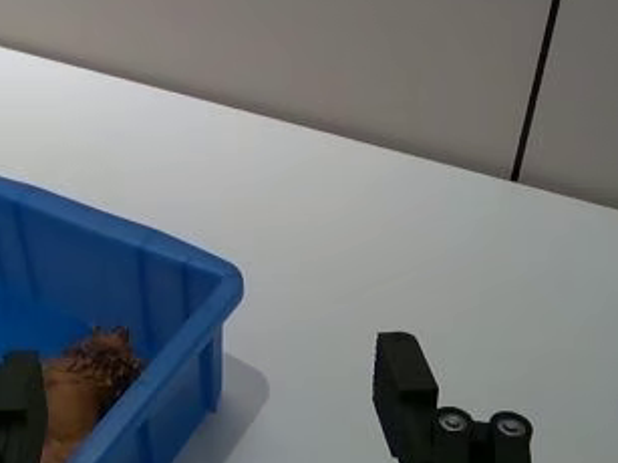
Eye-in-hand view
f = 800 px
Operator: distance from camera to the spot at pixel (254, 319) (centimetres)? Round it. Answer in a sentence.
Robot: The spot at pixel (254, 319) has a depth from the camera of 42 centimetres.
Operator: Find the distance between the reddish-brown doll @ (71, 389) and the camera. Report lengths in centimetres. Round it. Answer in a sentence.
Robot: The z-distance from the camera to the reddish-brown doll @ (71, 389) is 33 centimetres.
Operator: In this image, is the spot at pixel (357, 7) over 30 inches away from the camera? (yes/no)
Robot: no
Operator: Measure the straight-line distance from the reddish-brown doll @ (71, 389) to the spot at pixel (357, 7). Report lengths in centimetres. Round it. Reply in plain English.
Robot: Straight-line distance, the reddish-brown doll @ (71, 389) to the spot at pixel (357, 7): 30 centimetres.
